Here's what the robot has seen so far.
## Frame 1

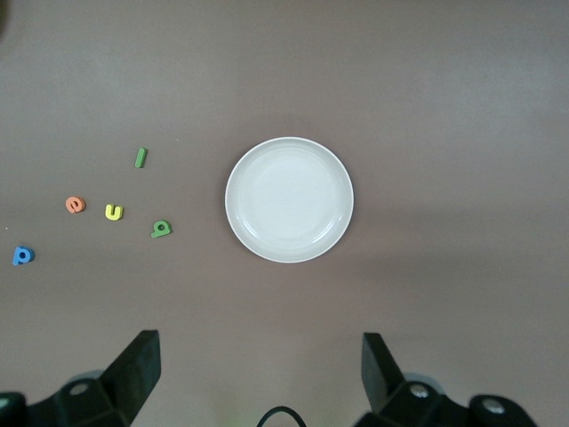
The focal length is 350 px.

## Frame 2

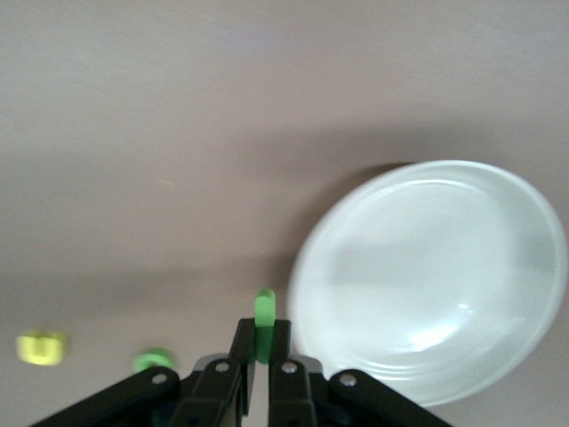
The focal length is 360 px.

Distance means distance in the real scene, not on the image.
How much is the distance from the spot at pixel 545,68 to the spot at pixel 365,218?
Roughly 15.6 centimeters
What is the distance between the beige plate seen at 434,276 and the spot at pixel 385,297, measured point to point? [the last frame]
Roughly 4.2 centimeters
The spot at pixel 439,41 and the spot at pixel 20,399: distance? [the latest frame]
Roughly 40.1 centimeters
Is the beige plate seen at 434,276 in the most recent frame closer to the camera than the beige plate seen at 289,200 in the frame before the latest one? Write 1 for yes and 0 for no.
1
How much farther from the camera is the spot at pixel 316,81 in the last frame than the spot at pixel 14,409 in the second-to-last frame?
12.9 centimeters
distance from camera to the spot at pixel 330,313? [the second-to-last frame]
Roughly 60.2 centimeters
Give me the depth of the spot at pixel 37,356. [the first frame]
Roughly 61.4 centimeters
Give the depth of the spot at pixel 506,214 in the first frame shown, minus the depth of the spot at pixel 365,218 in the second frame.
32.3 centimeters
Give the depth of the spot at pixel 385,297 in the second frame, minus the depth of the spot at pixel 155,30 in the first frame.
-23.1 centimeters
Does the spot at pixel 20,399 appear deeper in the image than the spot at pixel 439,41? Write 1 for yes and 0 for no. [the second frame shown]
1
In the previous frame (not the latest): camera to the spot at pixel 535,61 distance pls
Roughly 51.7 centimeters
